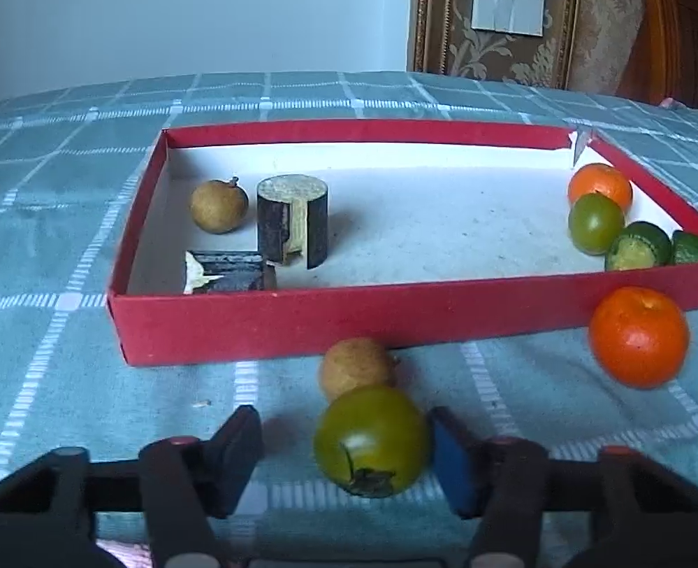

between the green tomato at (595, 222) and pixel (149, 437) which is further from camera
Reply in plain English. That would be the green tomato at (595, 222).
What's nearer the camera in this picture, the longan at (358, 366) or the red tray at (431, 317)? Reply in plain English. The longan sits closer.
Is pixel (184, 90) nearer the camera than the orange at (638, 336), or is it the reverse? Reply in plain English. The nearer one is the orange at (638, 336).
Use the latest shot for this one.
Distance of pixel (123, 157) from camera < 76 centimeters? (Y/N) Y
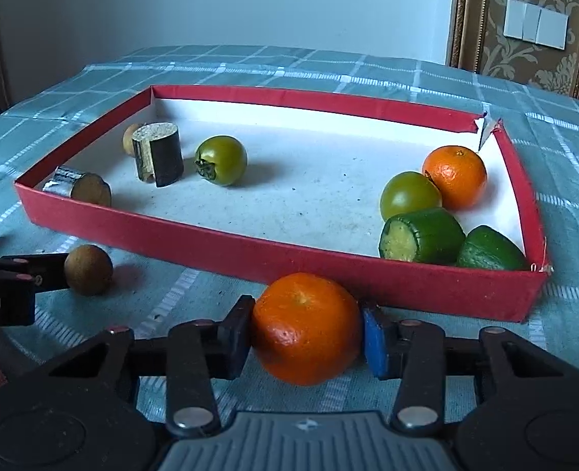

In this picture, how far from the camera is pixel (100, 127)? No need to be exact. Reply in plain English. Somewhere near 29 centimeters.
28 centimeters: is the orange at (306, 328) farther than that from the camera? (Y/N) N
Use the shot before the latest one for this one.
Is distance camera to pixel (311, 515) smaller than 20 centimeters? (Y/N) Y
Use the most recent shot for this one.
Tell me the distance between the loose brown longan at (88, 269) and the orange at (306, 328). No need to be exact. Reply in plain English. I'd say 12 centimeters.
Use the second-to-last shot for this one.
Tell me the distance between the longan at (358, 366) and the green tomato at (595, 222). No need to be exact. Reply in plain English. I'd say 18 centimeters.
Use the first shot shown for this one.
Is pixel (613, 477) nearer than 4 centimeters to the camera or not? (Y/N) N
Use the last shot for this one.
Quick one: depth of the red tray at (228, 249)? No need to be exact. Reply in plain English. The camera is 18 centimeters from the red tray at (228, 249).
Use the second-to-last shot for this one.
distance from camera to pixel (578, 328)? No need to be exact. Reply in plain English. It's roughly 22 centimeters from the lens.
